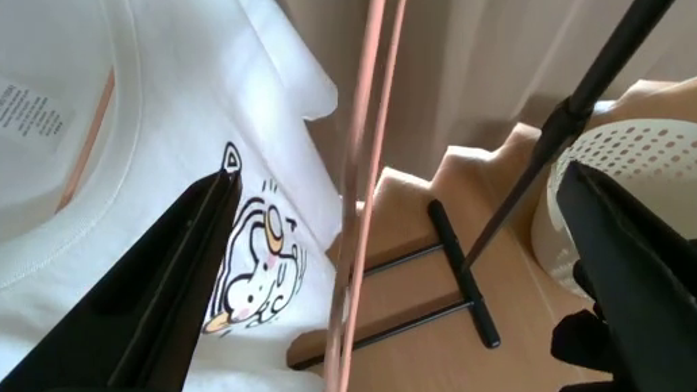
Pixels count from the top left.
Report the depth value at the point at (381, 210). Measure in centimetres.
120.5
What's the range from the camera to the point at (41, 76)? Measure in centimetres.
21.7
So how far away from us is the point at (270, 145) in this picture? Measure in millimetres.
442
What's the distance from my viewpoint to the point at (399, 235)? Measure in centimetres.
117.3
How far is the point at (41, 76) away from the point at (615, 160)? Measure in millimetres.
1157
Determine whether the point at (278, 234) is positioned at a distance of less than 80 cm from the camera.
yes
